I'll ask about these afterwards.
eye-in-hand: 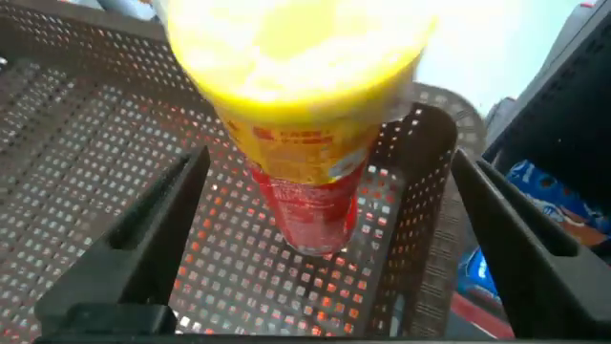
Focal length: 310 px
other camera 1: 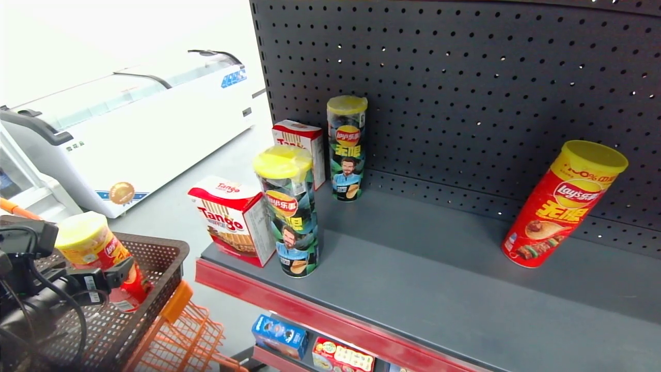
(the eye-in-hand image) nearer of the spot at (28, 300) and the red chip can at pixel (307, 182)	the red chip can at pixel (307, 182)
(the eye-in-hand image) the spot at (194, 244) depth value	29 cm
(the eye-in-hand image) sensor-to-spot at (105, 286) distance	7 cm
